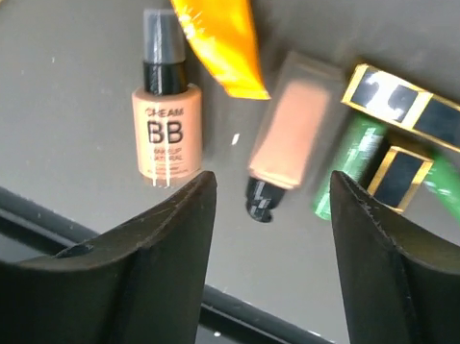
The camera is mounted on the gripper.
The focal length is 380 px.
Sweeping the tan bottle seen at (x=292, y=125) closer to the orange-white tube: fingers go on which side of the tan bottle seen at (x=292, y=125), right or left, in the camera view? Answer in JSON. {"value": "right"}
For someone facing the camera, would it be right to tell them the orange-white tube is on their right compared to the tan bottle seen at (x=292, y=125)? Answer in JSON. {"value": "yes"}
